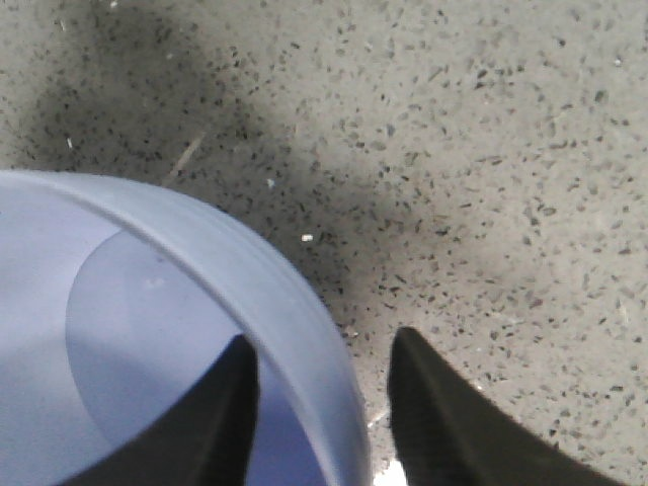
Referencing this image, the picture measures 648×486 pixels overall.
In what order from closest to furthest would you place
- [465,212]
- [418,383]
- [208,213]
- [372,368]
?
[418,383] → [208,213] → [465,212] → [372,368]

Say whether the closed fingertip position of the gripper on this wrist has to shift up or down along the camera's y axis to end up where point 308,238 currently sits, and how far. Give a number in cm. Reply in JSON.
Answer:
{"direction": "up", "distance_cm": 3.0}

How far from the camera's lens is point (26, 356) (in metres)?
0.174

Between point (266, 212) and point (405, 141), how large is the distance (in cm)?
5.1

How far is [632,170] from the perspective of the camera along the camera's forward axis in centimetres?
12.9

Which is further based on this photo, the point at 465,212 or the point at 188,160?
the point at 188,160

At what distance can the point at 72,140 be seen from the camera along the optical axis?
0.605ft

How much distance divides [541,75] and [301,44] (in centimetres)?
6.9

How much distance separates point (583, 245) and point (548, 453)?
0.274ft

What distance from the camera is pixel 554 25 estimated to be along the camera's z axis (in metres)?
0.128

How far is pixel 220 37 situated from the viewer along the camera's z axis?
0.159 meters

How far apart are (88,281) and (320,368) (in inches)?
4.49

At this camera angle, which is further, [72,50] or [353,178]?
[72,50]

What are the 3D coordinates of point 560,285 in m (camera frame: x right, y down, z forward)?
(0.065, 0.015, 0.140)

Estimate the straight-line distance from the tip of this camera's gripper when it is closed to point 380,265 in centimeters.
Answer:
4.8

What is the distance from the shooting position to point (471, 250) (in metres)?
0.147

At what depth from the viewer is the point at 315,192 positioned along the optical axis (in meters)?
0.159

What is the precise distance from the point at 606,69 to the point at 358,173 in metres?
0.070

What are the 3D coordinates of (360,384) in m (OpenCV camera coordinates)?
(0.011, 0.051, 0.168)

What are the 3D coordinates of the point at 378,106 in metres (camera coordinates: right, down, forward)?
(0.015, -0.037, 0.147)

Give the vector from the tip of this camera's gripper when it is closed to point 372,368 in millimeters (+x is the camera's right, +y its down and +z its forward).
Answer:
(14, 13, 48)

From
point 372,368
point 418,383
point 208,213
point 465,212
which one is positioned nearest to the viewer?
point 418,383

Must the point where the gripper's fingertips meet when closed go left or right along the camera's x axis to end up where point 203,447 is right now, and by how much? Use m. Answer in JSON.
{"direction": "left", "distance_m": 0.018}

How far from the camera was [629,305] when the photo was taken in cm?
13.6

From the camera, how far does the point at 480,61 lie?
0.135 m

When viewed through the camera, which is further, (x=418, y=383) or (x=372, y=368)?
(x=372, y=368)

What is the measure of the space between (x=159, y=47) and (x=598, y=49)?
131 millimetres
